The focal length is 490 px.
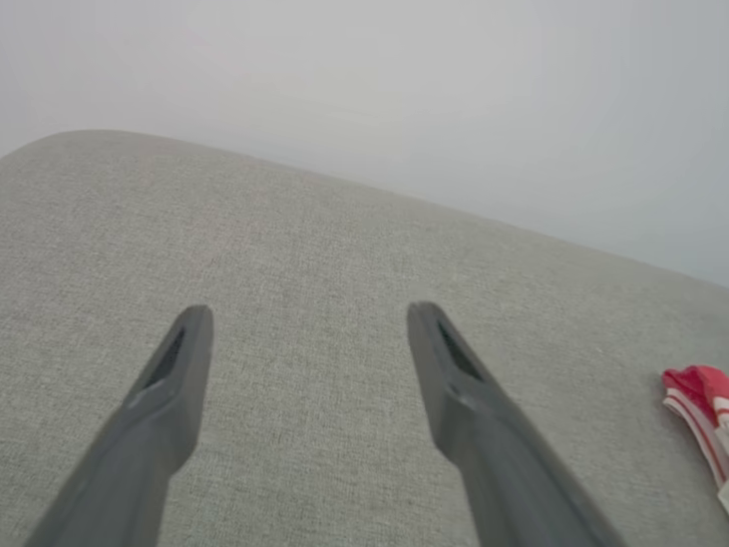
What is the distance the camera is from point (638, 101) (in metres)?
0.552

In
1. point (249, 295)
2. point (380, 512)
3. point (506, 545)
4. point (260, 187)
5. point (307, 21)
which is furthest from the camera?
point (307, 21)

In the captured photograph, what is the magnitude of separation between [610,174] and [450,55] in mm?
248

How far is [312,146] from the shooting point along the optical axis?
569 mm

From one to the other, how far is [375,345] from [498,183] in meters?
0.398

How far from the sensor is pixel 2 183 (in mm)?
321

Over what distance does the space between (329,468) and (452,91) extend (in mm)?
441

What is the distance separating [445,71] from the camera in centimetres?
52.4

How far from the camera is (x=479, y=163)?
0.591m

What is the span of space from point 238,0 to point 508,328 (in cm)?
40.8

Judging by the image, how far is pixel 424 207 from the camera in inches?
16.09

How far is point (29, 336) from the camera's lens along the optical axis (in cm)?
22.9

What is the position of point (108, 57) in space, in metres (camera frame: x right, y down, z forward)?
(-0.279, -0.236, 0.493)

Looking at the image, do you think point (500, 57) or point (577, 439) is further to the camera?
point (500, 57)

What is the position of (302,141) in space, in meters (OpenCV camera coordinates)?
(-0.073, -0.156, 0.565)

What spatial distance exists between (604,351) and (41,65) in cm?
60.3

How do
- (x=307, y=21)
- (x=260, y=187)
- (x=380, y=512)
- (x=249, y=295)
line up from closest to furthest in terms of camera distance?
(x=380, y=512) < (x=249, y=295) < (x=260, y=187) < (x=307, y=21)

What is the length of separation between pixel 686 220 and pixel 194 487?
2.199 feet

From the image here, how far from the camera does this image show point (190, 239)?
313 millimetres

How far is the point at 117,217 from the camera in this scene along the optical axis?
0.315m

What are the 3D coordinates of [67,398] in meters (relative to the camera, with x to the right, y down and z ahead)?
(-0.134, 0.057, 0.211)

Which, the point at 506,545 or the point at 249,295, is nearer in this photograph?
the point at 506,545

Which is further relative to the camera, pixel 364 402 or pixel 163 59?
pixel 163 59
